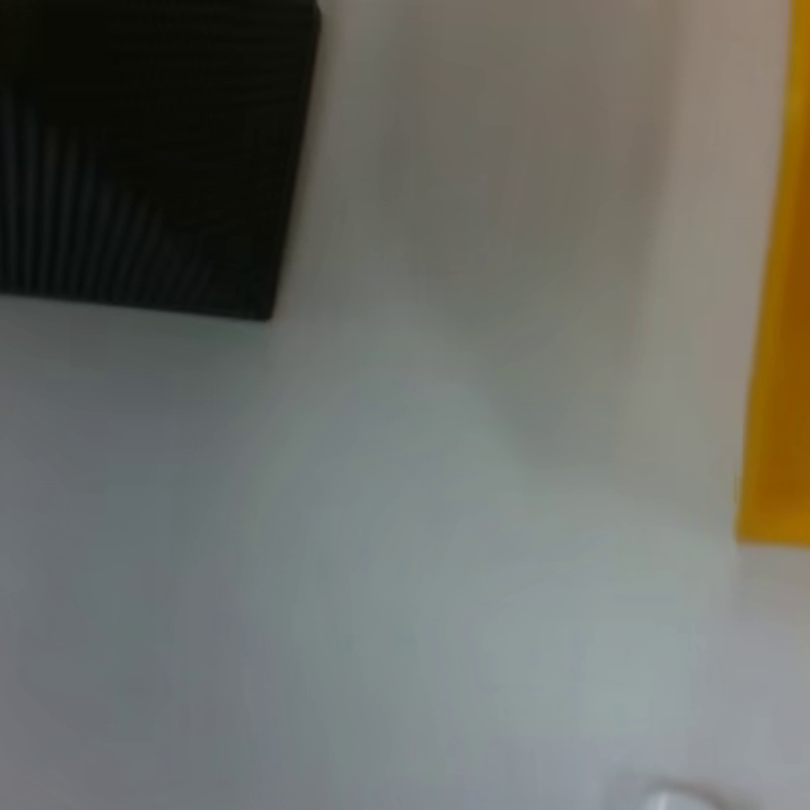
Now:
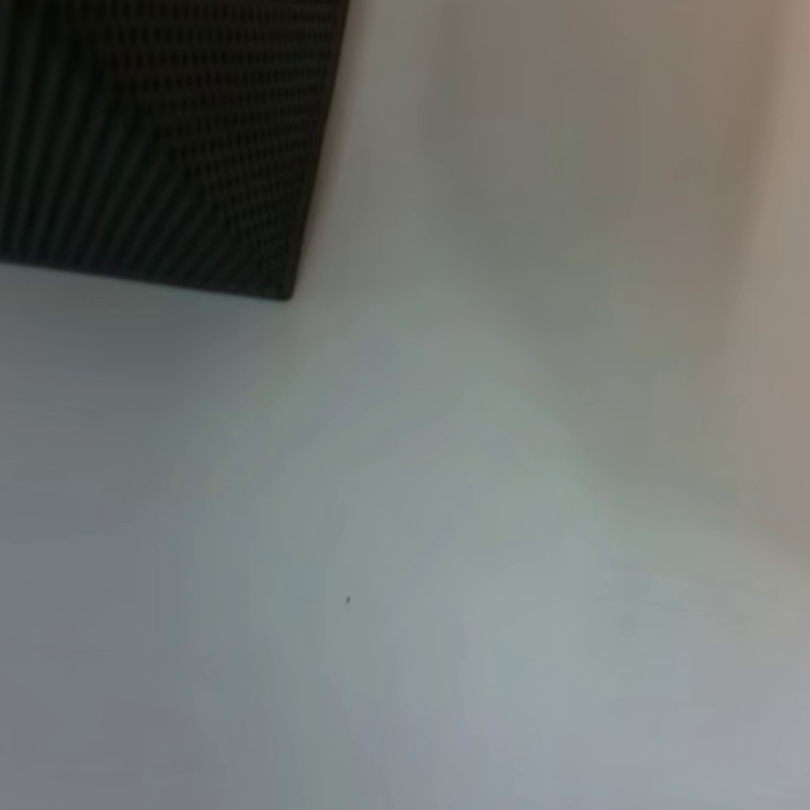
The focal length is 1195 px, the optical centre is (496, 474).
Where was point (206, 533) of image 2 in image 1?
[203, 516]
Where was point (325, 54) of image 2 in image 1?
[293, 115]
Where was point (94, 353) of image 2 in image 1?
[109, 370]
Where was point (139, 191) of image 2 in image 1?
[133, 235]
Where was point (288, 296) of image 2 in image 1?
[268, 317]
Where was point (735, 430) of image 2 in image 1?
[640, 417]
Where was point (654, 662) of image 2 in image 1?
[574, 613]
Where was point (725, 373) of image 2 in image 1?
[631, 369]
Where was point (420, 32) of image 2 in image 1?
[374, 93]
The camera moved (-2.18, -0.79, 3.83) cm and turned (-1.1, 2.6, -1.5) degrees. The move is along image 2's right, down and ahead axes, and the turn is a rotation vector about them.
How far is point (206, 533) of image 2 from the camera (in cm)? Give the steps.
In image 1: (203, 516)
Lens distortion: small
Without the rotation = (203, 516) rotated by (1.1, -2.6, 1.5) degrees = (144, 485)
Shift in x = 144 − 206 = -62 px
Pixels from centre = 144 − 496 = -352 px
Depth = (focal length × move right − pixels from centre × move ahead) ÷ shift = (1195 × (-2.18) − (-352) × 3.83) ÷ (-62) = (-2605.1 − (-1348.16)) ÷ (-62) = -1256.94 ÷ (-62) = 20.3 cm
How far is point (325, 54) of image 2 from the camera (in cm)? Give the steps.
In image 1: (293, 115)
Lens distortion: small
Without the rotation = (293, 115) rotated by (1.1, -2.6, 1.5) degrees = (245, 81)
Shift in x = 245 − 325 = -80 px
Pixels from centre = 245 − 496 = -251 px
Depth = (focal length × move right − pixels from centre × move ahead) ÷ shift = (1195 × (-2.18) − (-251) × 3.83) ÷ (-80) = (-2605.1 − (-961.33)) ÷ (-80) = -1643.77 ÷ (-80) = 20.5 cm
